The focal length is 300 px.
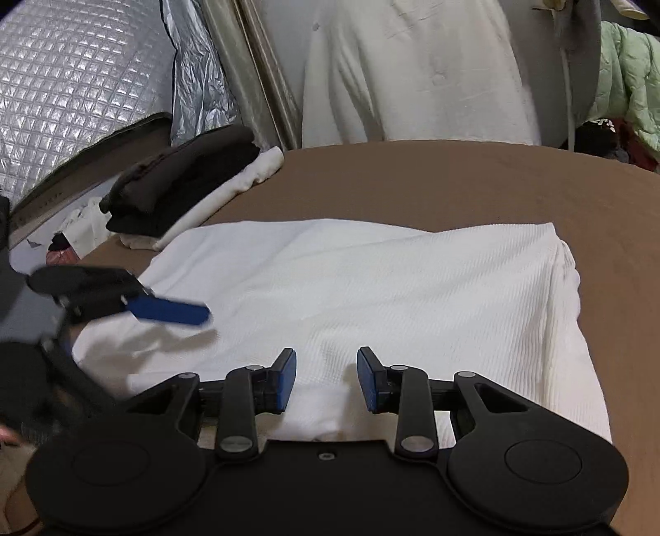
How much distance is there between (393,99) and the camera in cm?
78.1

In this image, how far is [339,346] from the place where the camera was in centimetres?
19.2

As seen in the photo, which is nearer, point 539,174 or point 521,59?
point 539,174

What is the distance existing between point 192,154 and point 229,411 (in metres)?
0.614

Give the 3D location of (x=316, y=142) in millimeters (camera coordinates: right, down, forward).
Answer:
(-39, -564, 1106)

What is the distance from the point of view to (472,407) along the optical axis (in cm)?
7.0

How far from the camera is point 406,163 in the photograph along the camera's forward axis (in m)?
0.549

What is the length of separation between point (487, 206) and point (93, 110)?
1290 millimetres

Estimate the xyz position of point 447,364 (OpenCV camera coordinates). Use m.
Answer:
(0.073, 0.046, 0.170)

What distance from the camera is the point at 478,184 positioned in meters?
0.404

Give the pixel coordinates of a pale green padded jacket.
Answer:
(627, 83)

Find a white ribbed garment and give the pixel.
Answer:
(392,288)

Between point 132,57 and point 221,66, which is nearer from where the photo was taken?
point 132,57

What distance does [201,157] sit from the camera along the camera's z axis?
1.842 ft

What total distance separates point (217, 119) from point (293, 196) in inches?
39.78

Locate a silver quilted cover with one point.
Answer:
[74,83]

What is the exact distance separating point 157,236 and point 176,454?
0.573m

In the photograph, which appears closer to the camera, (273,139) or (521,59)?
(521,59)

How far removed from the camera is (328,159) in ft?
2.339

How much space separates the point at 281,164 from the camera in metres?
0.732
